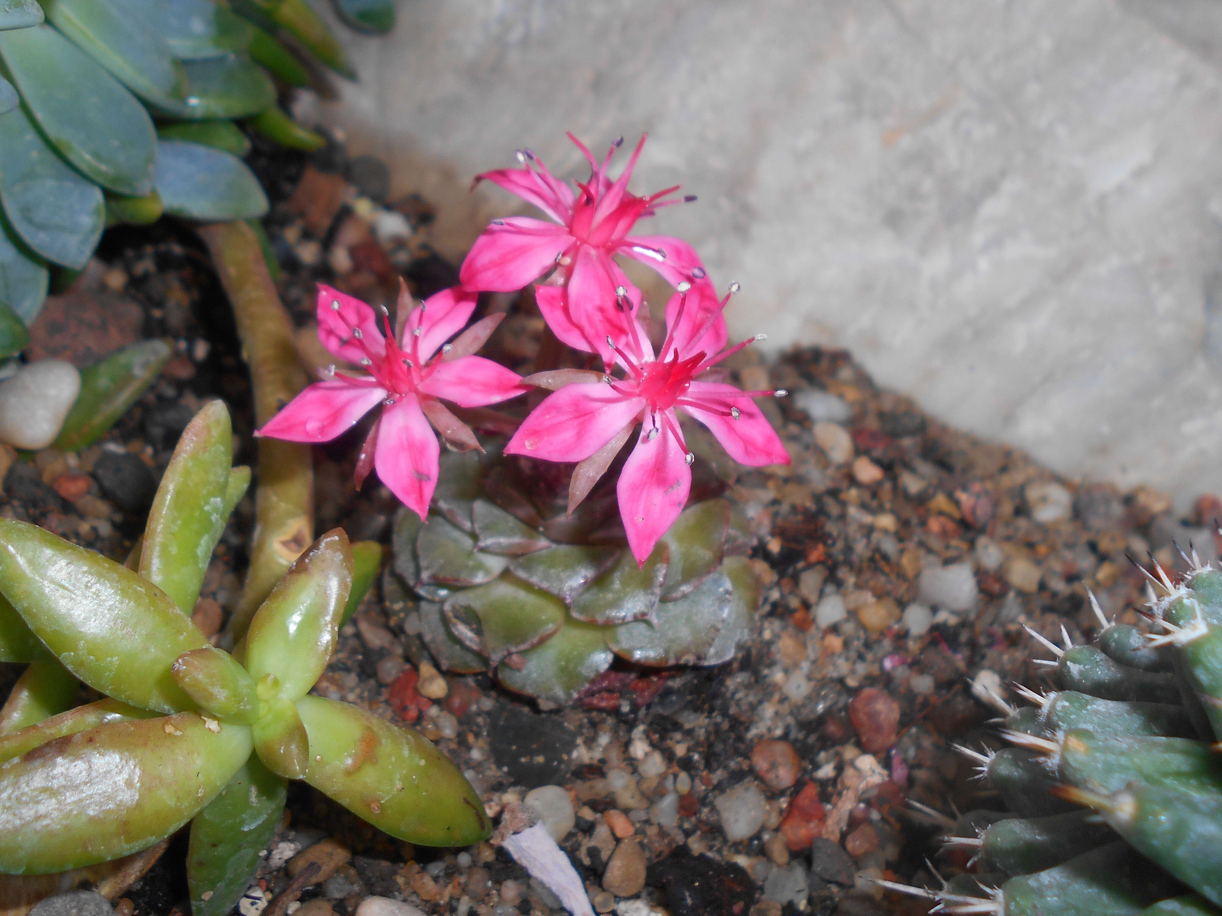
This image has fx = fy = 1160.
(1) Estimate the actual length of the flower cluster at <577, 325>. A rough figure will do.
Solution: 6 centimetres.
(2) I need the actual distance from the gray rock at <31, 404> to the plump green succulent leaf at <89, 781>, not the on-screen one. A rough figure will do.
Solution: 7 centimetres.
